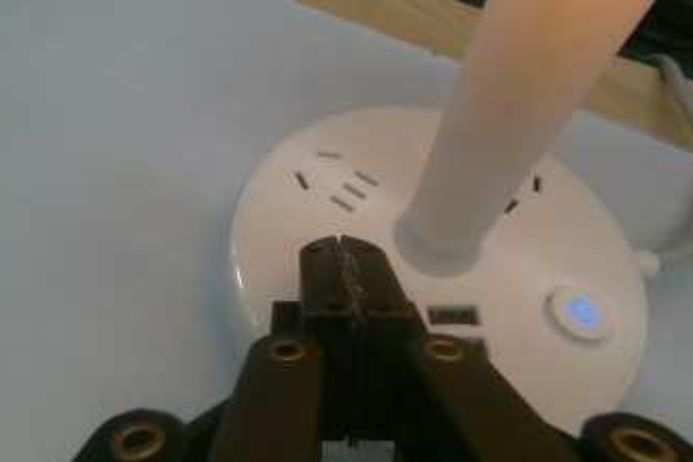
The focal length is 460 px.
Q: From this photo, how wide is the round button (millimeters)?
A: 16 millimetres.
